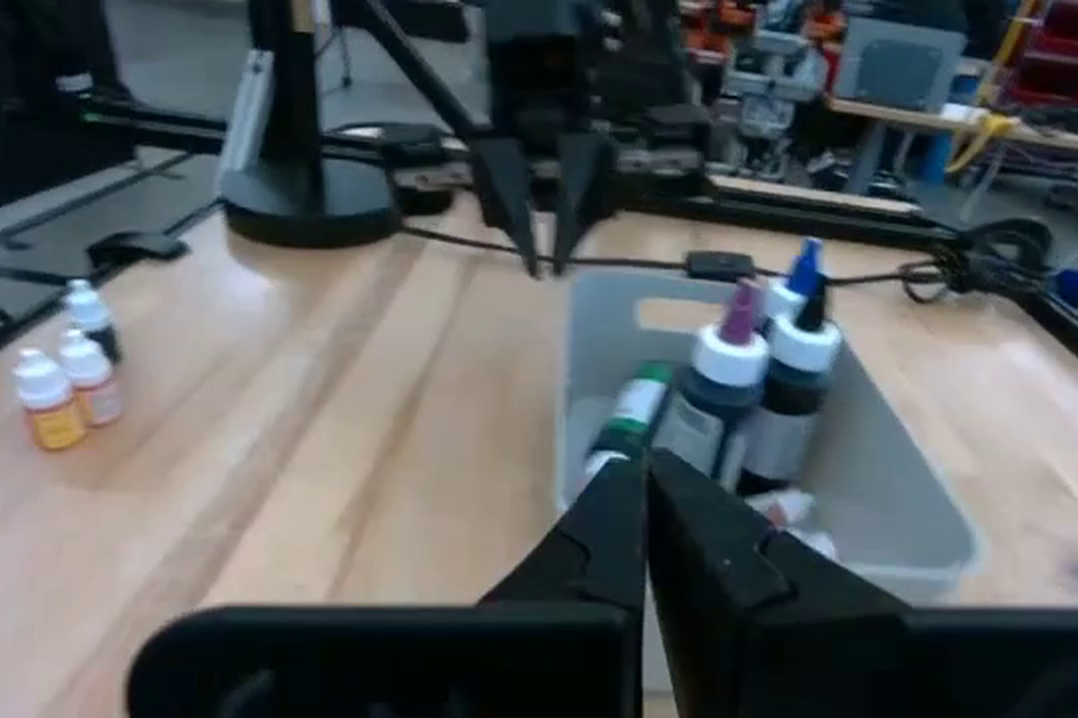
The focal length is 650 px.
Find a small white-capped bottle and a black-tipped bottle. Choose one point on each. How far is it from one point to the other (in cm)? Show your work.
Small white-capped bottle: pixel (86, 365), depth ≈ 29.7 cm
Black-tipped bottle: pixel (805, 338), depth ≈ 27.5 cm
Gap in the image plane ≈ 32.3 cm
Depth gap = 29.7 − 27.5 = 2.2 cm
Total distance = √(gap in the image plane² + depth gap²) = √(32.3² + 2.2²) = 32.4 cm
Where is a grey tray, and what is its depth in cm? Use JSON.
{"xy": [889, 515], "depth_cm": 25.9}
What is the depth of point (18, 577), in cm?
24.3
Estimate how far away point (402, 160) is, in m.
0.35
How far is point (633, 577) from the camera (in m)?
0.07
